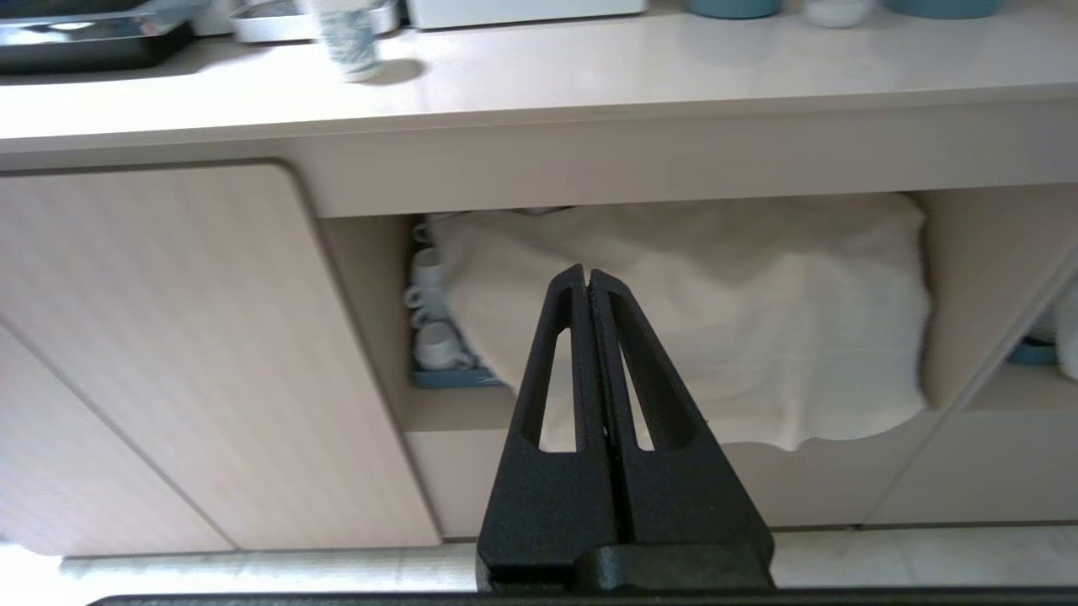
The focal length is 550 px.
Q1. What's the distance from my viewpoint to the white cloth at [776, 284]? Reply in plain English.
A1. Depth: 75.0 cm.

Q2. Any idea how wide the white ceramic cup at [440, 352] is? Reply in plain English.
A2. About 8.0 cm.

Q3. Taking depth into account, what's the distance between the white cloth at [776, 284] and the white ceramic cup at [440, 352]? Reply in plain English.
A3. ~49.8 cm

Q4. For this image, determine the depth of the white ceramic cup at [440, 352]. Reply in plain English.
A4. About 84.7 cm from the camera.

